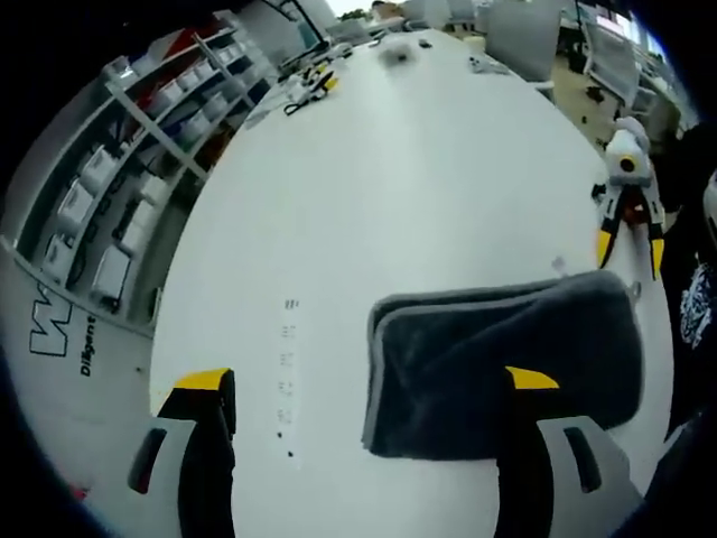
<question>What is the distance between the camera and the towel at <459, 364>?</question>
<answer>20.4 cm.</answer>
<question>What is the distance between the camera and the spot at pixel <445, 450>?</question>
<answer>17.1 cm.</answer>
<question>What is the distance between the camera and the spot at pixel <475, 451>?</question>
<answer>15.9 cm.</answer>
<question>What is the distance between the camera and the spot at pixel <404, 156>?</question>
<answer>39.3 cm.</answer>
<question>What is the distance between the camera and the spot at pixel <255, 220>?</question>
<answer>48.5 cm.</answer>
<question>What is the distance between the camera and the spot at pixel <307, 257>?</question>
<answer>37.5 cm.</answer>
